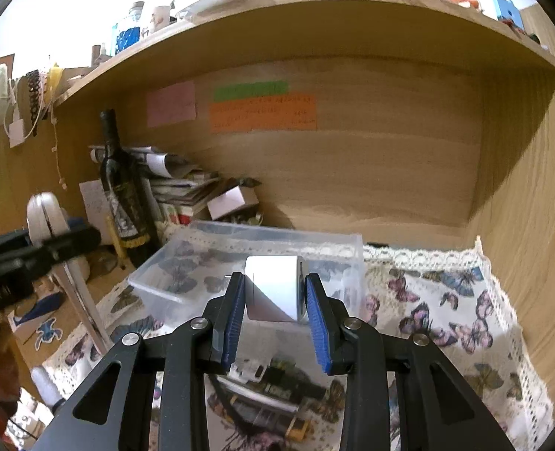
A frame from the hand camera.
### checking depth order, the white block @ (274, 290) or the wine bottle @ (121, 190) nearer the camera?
The white block is nearer.

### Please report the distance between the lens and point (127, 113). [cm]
About 43.7 centimetres.

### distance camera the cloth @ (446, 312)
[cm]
The camera is 23.0 centimetres from the cloth @ (446, 312).

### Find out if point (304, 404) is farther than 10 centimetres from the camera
yes

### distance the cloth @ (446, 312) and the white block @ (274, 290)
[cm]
I'd say 27.2 centimetres.

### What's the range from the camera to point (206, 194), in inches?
15.7 inches.

